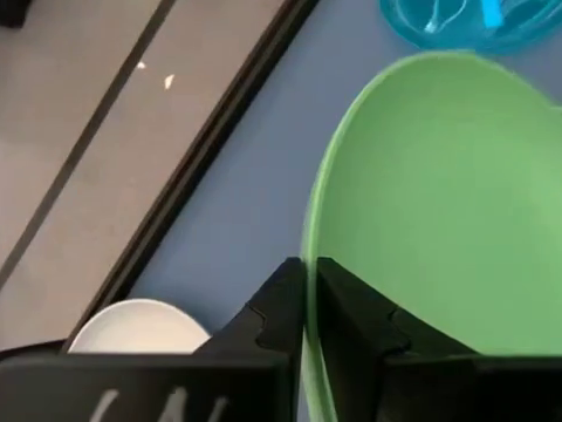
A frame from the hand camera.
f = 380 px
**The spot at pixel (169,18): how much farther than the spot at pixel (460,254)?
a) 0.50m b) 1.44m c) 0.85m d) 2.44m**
b

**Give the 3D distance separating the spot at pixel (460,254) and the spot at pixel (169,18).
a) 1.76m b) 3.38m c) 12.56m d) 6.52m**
a

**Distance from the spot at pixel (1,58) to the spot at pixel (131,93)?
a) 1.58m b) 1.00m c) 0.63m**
b

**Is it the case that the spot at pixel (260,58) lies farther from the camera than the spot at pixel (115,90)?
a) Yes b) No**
b

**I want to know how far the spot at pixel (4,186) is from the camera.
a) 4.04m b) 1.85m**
b

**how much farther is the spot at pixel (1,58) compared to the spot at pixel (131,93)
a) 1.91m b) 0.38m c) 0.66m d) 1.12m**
b

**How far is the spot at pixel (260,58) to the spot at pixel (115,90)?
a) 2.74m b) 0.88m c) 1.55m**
c

